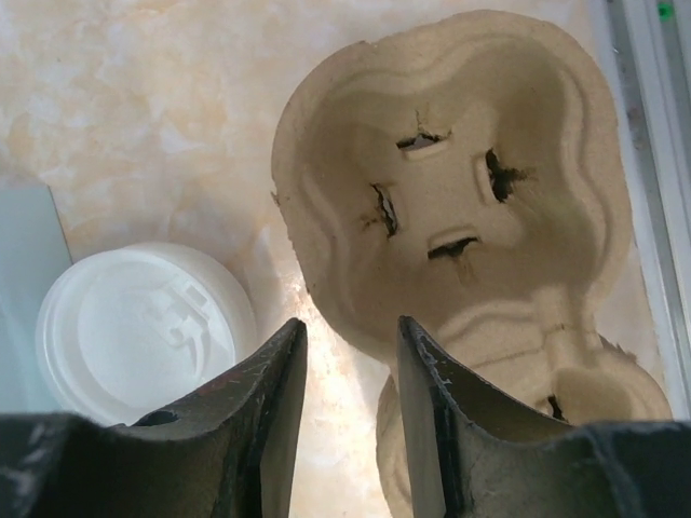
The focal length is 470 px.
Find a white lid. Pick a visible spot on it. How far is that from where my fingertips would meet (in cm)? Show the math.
Where the fingertips would meet: at (351, 326), depth ≈ 14.9 cm
White lid: at (146, 326), depth ≈ 21.4 cm
Forward = object depth - fingertip depth = 21.4 - 14.9 = 6.5 cm
Right of the fingertips ≈ -9.6 cm
Down from the fingertips ≈ 0.9 cm
Straight-line distance = √(forward² + right² + down²) = √(6.5² + (-9.6)² + 0.9²) = 11.6 cm
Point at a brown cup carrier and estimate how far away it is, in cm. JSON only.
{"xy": [448, 172], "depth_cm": 19.9}
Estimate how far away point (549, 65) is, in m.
0.149
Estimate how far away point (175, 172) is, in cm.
23.2
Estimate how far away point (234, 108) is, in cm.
22.4
